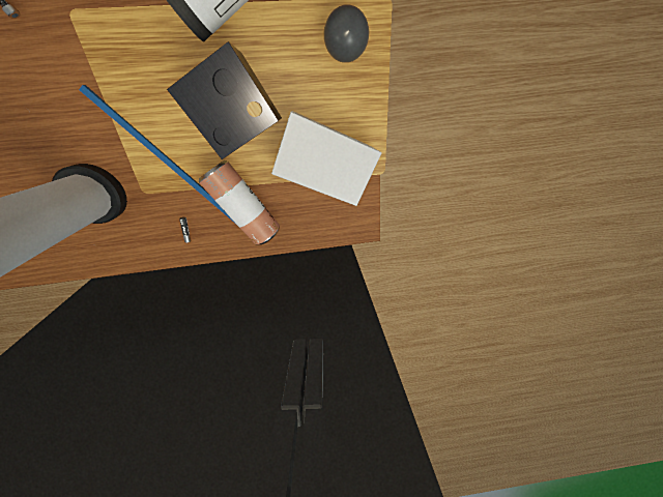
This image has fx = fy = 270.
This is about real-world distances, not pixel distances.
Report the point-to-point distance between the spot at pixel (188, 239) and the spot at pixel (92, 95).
227 millimetres
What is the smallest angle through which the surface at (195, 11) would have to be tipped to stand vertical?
53 degrees
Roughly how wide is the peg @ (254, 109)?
16 millimetres
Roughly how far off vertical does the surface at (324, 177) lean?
90 degrees
